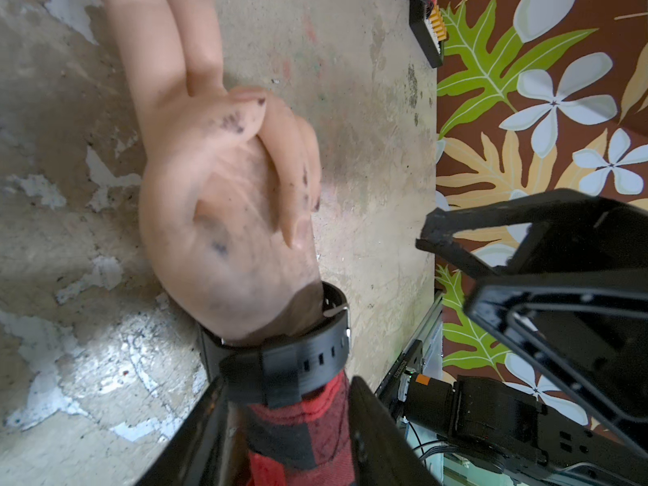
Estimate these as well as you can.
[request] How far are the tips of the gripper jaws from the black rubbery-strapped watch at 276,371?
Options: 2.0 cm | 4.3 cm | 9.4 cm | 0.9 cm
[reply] 0.9 cm
